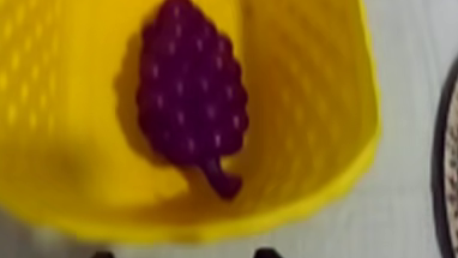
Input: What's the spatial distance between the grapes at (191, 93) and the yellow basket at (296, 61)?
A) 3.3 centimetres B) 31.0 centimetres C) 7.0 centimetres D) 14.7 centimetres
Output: C
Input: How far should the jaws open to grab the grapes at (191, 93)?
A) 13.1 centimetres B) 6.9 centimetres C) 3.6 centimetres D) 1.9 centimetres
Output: B
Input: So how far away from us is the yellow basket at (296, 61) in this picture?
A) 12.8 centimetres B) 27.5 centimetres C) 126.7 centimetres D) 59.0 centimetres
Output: B
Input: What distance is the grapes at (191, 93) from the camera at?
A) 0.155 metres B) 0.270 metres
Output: B
